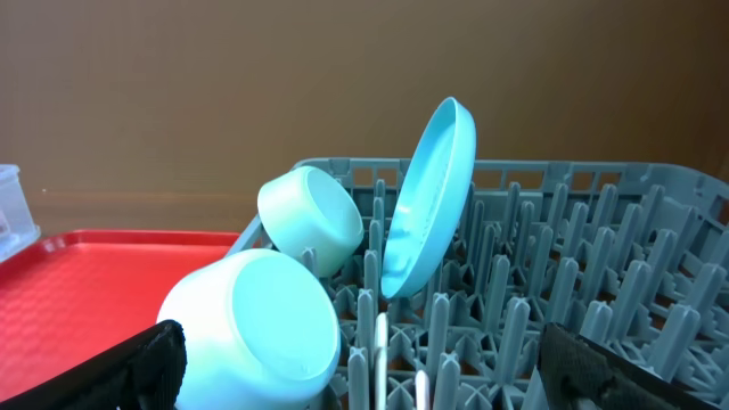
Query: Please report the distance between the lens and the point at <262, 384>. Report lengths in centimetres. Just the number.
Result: 19.4
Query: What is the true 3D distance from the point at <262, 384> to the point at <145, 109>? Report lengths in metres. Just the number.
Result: 0.566
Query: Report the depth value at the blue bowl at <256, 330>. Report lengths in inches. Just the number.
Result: 8.2
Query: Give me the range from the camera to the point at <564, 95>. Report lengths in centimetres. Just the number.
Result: 54.7
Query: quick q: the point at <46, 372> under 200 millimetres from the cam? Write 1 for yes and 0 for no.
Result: 0
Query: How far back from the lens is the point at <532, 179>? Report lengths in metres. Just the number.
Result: 0.492
